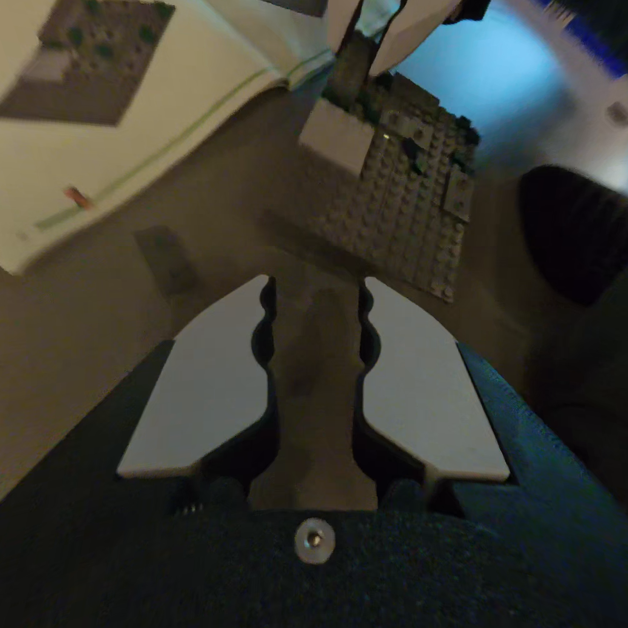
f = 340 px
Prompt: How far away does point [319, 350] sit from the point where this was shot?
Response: Approximately 18.2 cm

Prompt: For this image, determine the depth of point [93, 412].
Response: Approximately 7.4 cm

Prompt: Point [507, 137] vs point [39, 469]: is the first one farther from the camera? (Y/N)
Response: Y

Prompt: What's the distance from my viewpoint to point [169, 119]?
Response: Approximately 18.3 cm

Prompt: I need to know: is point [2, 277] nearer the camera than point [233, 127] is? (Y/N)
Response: Y

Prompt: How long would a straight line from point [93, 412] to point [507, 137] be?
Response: Approximately 37.2 cm

